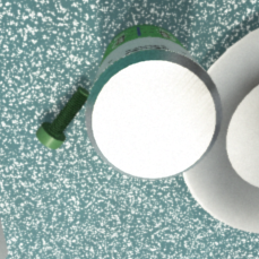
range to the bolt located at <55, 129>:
27.7 centimetres
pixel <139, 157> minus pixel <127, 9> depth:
-9.2 centimetres
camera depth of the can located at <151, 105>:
15.8 centimetres
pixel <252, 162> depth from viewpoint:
30.1 centimetres
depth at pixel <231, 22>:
26.2 centimetres
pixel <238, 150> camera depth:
29.7 centimetres
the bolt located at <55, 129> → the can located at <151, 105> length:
13.8 centimetres
